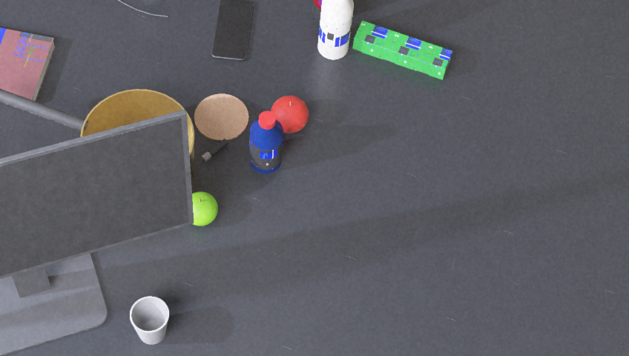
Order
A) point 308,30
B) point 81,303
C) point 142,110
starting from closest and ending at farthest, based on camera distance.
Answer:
point 81,303 < point 142,110 < point 308,30

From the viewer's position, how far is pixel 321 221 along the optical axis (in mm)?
2282

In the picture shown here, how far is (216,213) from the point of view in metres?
2.241

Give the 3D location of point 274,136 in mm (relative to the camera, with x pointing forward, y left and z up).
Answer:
(2231, 70, 73)

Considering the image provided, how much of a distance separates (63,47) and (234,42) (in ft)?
1.087

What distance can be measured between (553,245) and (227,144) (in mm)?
627

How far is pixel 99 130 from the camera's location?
2.303 metres

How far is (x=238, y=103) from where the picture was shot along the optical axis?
7.841 ft

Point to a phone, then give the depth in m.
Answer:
(232, 30), 2.467 m

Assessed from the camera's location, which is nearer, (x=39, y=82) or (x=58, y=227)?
(x=58, y=227)

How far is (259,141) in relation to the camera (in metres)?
2.233

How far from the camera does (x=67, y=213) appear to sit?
1.953 metres

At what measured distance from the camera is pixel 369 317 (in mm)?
2196

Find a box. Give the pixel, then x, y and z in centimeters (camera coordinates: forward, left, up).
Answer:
[402,50], at (242.8, -17.0, 24.7)

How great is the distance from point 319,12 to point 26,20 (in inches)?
22.60

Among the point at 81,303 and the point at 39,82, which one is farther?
the point at 39,82

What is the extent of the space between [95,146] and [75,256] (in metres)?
0.333

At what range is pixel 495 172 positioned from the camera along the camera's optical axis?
2.351m

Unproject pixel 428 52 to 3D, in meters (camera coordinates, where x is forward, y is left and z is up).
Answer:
(2.429, -0.220, 0.243)
